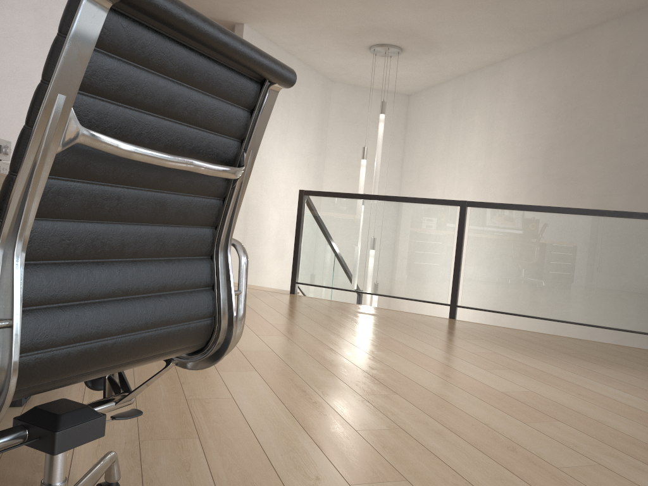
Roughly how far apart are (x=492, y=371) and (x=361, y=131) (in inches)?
220

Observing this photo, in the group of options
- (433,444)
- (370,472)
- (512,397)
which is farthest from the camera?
(512,397)

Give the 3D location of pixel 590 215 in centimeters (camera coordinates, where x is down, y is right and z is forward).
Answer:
(-21, 204, 429)

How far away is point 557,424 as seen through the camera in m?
2.22

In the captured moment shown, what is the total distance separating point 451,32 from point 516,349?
336 centimetres

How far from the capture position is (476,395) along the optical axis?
252 centimetres

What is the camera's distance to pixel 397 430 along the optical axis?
78.5 inches

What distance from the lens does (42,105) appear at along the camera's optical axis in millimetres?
659

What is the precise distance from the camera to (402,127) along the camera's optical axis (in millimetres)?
8317

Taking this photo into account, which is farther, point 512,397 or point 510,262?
point 510,262

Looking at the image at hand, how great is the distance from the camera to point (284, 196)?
6.99 metres

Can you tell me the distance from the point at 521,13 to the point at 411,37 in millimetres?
1217

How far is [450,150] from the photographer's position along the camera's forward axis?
23.5ft

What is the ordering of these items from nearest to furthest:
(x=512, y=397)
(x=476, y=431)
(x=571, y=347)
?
(x=476, y=431), (x=512, y=397), (x=571, y=347)

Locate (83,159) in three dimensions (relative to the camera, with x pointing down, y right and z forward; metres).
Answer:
(-0.11, -0.32, 0.75)

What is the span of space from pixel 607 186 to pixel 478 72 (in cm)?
252

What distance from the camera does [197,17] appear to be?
0.77 meters

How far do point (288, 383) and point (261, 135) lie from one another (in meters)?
1.61

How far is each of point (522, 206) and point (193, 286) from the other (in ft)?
12.9

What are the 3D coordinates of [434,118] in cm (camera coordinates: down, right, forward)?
(-169, 149, 759)

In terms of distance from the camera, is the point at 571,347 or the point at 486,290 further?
the point at 486,290

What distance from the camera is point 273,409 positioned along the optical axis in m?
2.10

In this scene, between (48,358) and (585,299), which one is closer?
(48,358)
